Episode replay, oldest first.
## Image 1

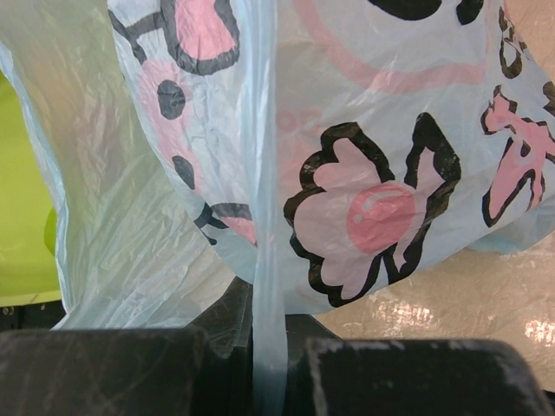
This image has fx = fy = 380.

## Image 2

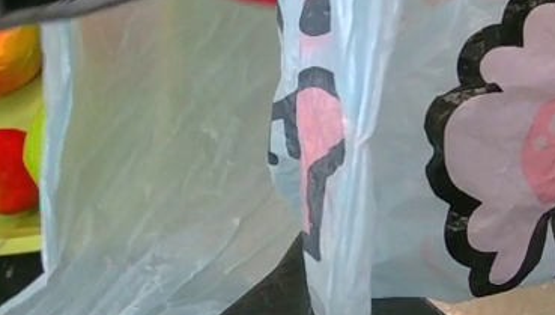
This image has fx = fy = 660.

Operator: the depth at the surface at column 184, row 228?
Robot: ~8.9 inches
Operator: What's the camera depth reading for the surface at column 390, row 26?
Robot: ~3.1 inches
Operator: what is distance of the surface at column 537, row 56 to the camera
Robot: ~3.8 inches
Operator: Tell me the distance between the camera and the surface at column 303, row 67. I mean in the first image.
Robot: ~2.9 inches
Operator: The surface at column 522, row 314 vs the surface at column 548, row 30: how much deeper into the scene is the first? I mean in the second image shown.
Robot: ~8.0 inches
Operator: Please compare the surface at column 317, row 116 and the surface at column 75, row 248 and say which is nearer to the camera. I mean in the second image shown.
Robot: The surface at column 317, row 116
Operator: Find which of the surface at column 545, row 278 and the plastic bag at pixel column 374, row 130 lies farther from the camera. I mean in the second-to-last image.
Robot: The surface at column 545, row 278
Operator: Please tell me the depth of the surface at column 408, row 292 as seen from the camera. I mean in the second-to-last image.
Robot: ~11.0 inches
